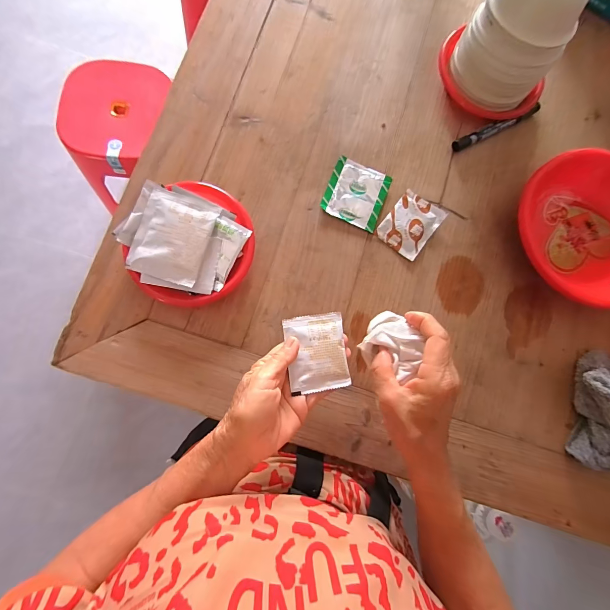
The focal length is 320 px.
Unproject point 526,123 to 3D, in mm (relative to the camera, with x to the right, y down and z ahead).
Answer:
(305, -250, 438)

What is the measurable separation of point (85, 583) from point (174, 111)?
490 mm

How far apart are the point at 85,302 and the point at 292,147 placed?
31.5 centimetres

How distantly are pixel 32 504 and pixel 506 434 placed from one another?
143.4cm

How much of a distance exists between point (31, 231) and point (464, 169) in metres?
1.44

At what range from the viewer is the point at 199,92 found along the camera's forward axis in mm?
416

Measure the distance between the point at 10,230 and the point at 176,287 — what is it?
4.162ft

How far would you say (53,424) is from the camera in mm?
1097

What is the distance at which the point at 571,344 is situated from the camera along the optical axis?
396 mm

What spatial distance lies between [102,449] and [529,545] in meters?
1.30

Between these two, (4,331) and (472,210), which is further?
(4,331)

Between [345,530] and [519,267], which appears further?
[519,267]

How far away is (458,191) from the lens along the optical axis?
16.57 inches

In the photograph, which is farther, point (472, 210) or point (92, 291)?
point (472, 210)

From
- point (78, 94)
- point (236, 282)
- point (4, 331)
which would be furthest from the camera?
point (4, 331)

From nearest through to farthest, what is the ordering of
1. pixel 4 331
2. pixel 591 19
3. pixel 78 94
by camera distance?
pixel 591 19
pixel 78 94
pixel 4 331

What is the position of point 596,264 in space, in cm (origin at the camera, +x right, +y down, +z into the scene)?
(36.6, -5.1, 40.1)

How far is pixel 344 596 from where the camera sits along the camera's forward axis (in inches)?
8.06

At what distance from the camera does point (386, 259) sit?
0.40m

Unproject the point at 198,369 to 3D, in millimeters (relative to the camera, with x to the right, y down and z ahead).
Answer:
(-123, 74, 368)

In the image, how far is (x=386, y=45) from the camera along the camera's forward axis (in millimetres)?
446

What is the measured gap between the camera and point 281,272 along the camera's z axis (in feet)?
1.28

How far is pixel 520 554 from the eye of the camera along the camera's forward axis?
0.80 m
